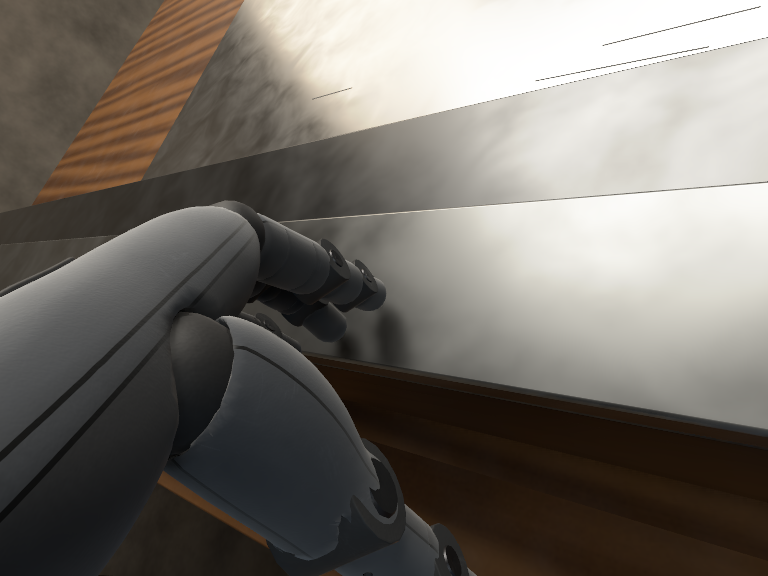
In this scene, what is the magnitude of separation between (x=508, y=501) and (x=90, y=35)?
2326 mm

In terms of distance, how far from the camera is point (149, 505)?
1.791 meters

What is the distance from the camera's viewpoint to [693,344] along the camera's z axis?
14.6cm

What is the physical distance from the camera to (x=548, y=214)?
7.74 inches

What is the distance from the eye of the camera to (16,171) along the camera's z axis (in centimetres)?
177.0

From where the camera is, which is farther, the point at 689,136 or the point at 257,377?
the point at 689,136

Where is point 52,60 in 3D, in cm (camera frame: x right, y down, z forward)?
(-121.7, -83.5, 184.3)

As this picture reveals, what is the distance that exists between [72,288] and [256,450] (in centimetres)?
3.8

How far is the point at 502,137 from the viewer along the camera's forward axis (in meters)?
0.253

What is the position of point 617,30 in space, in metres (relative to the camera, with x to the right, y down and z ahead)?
(0.173, -0.190, 0.371)

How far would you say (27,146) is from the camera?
179.3 cm

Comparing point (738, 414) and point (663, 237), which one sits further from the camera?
point (663, 237)

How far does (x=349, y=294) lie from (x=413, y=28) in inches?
18.05

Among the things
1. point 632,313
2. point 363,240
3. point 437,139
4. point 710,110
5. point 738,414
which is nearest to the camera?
point 738,414

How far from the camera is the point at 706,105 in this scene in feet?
0.643

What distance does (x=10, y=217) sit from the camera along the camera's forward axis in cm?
81.8

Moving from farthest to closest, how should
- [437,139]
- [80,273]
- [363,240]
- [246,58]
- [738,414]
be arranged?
[246,58], [437,139], [363,240], [738,414], [80,273]

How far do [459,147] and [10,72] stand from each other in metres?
2.108

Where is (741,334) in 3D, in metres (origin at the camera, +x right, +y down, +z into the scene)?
(0.100, 0.013, 0.141)

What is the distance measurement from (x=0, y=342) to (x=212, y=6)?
4.124 feet

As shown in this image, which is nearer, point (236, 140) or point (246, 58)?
point (236, 140)

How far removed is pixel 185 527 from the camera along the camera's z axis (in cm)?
163.5

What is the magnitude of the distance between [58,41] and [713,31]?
221.6cm
